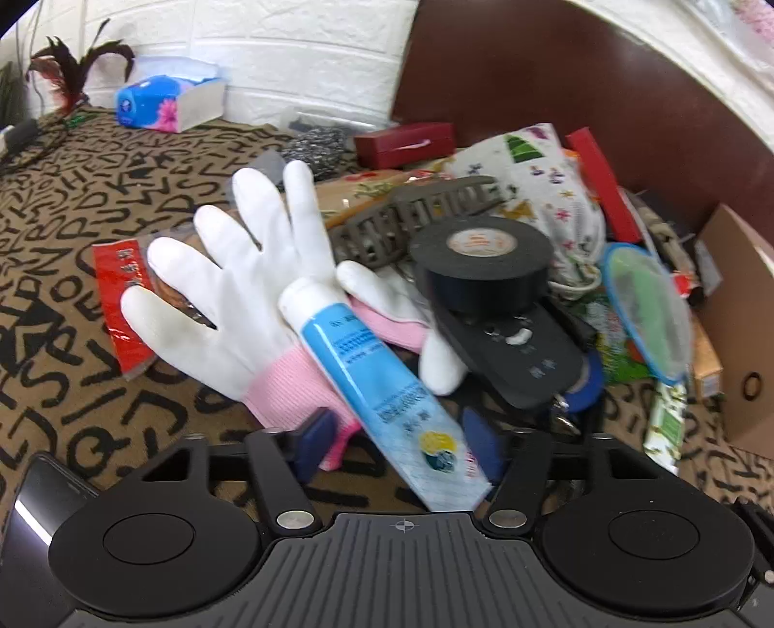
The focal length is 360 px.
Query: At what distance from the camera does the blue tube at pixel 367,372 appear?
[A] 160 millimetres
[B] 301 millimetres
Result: A
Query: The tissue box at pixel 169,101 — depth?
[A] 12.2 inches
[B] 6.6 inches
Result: A
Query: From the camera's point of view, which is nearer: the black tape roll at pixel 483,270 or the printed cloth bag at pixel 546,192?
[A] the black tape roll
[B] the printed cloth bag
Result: A
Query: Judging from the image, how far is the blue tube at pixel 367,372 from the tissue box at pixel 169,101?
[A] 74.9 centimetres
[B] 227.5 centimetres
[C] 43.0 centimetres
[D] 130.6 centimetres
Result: C
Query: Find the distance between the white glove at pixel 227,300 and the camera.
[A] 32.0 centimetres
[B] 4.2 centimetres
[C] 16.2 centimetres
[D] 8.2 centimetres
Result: C
